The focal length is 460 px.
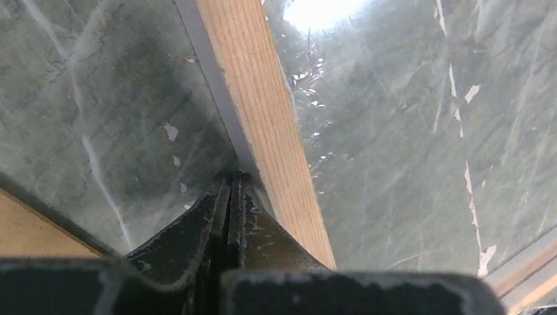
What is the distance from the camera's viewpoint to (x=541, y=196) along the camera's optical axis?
0.899 feet

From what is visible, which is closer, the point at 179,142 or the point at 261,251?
the point at 261,251

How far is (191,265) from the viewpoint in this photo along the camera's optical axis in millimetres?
76

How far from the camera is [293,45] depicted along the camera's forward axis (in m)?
0.138

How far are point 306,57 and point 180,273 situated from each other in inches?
3.55

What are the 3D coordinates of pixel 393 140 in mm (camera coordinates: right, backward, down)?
(45, -184, -7)

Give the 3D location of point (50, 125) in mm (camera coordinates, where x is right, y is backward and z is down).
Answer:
(-59, -114, -8)

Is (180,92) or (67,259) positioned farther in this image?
(180,92)

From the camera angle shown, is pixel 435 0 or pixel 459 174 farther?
pixel 459 174

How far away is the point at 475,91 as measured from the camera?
19.4 centimetres

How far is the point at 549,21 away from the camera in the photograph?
0.195 meters

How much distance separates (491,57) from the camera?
0.618 ft

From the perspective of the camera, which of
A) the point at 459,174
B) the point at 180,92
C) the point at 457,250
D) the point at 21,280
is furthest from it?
the point at 457,250

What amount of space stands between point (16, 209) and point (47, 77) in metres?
0.038

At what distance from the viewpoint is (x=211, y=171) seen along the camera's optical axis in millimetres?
148

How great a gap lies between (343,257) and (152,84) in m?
0.123

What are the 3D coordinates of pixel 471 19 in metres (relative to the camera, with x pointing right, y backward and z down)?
(0.072, -0.171, -0.052)

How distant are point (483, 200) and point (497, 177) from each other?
14mm

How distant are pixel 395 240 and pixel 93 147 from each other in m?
0.150

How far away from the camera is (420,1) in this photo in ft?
0.507

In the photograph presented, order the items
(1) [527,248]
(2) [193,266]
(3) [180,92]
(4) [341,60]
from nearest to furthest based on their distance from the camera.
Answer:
(2) [193,266], (3) [180,92], (4) [341,60], (1) [527,248]

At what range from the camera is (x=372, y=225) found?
0.678 feet

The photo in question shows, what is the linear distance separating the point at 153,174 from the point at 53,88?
0.040 meters
